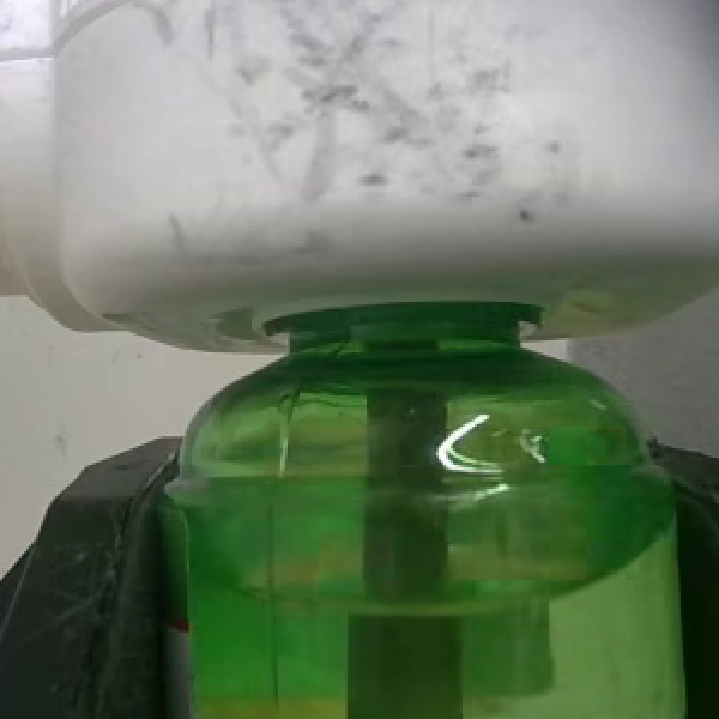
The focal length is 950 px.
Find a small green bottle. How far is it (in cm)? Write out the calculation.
Location: (423, 514)
Opposite edges: (171, 589), (674, 577)
Apparent size = sqrt((674 - 171)^2 + (589 - 577)^2) = 503 px
Actual size ≈ 3.8 cm
Distance from the camera = focal length * actual size / apparent size = 950 * 3.8 / 503 = 7.2 cm
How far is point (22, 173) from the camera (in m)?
0.067
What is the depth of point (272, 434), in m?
0.071
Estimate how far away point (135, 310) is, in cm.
6.4
